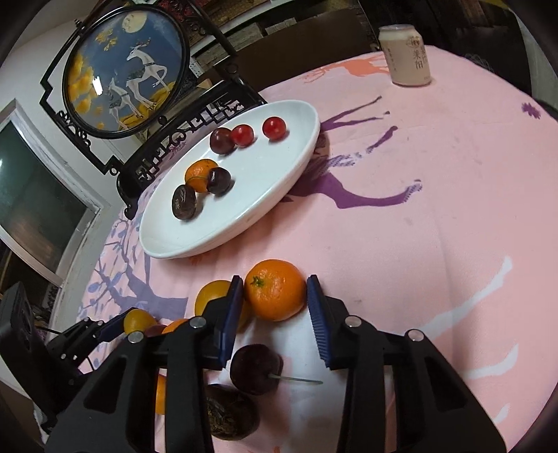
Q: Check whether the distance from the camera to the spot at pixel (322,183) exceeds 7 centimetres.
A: Yes
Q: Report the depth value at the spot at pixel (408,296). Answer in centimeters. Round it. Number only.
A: 10
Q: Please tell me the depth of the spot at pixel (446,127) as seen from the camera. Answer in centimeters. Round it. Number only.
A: 14
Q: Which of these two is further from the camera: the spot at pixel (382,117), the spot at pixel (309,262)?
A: spot at pixel (382,117)
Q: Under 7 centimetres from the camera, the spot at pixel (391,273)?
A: No
